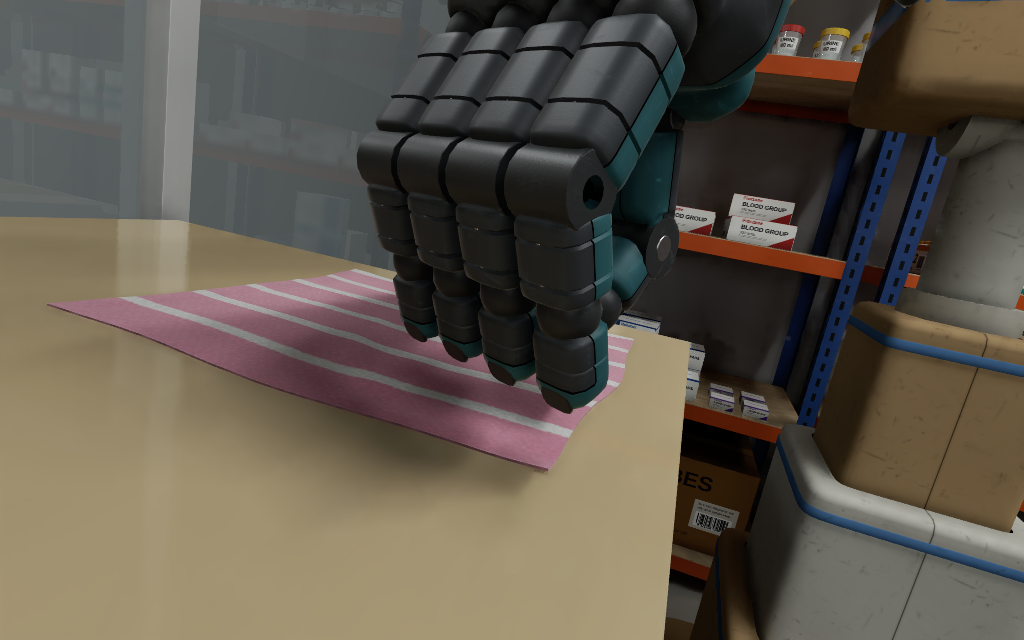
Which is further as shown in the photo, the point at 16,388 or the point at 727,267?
the point at 727,267

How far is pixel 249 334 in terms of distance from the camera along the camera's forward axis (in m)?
0.333

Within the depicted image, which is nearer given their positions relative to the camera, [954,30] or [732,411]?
[954,30]

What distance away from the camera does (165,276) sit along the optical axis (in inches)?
17.12

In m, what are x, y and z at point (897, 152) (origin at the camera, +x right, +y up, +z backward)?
(0.840, 0.365, -1.218)

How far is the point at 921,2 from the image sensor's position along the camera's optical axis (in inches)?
22.82

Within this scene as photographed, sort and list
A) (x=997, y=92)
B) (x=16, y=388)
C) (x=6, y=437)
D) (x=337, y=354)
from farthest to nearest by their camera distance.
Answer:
(x=997, y=92), (x=337, y=354), (x=16, y=388), (x=6, y=437)

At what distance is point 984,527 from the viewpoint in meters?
0.628

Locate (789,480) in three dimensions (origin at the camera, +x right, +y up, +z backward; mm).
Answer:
(367, -212, -740)

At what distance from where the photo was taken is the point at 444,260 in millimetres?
210

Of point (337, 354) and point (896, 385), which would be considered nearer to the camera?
point (337, 354)

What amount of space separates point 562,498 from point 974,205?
68.7cm

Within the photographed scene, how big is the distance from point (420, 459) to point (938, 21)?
0.685 meters

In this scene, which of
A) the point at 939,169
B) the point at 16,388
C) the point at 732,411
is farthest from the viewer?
the point at 732,411

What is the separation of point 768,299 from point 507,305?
1.766 meters

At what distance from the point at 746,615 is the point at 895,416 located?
32.9 centimetres

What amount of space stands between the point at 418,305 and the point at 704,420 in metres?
1.335

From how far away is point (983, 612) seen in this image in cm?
61.3

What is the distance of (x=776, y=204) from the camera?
1.437 meters

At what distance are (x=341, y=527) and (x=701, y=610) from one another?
3.151 feet

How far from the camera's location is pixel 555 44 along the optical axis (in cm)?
18.2

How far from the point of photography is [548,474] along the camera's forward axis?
0.230 metres

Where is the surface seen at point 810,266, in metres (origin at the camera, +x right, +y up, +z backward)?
(0.698, 0.125, -1.307)
